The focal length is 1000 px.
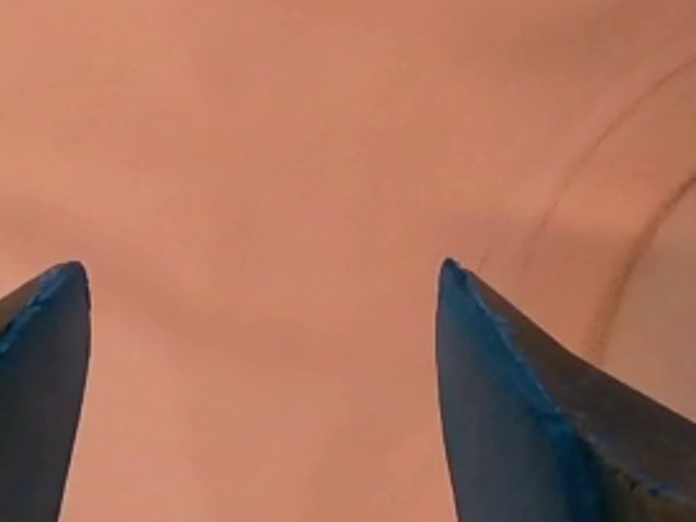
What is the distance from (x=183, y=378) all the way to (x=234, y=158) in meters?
0.065

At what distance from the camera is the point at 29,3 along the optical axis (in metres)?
0.265

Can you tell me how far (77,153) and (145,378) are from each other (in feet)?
0.216

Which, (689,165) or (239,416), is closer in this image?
(689,165)

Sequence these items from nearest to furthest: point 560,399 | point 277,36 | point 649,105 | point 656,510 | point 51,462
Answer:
point 656,510 → point 560,399 → point 51,462 → point 649,105 → point 277,36

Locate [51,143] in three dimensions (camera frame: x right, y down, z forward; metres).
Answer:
(-0.083, -0.033, 0.274)

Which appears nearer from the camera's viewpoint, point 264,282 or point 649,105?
point 649,105

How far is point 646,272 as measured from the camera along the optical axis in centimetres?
22.3

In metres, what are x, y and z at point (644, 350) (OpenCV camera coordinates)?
(0.065, 0.019, 0.227)

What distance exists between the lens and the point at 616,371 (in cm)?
23.1

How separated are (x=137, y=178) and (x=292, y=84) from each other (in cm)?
5.3

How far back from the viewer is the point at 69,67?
26.5cm

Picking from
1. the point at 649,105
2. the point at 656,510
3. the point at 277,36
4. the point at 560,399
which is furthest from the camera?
the point at 277,36

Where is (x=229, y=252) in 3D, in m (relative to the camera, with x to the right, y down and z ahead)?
(-0.031, -0.003, 0.261)

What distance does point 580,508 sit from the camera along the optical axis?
0.076 m

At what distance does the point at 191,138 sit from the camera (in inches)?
10.11

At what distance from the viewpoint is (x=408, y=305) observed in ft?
0.805

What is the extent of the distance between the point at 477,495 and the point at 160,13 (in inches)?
6.79

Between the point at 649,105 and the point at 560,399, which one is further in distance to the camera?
the point at 649,105

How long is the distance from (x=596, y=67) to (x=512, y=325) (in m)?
0.114

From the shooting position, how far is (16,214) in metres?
0.284

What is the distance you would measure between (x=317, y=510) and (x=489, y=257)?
8.6 cm

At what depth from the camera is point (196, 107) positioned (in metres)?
0.254
